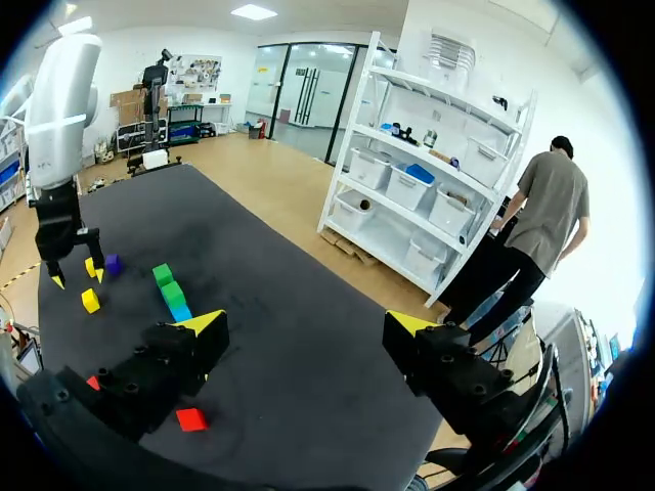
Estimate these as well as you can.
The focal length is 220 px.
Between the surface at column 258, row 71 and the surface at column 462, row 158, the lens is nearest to the surface at column 462, row 158.
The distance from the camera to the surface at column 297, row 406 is 25 centimeters.
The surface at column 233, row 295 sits 38 centimeters from the camera.
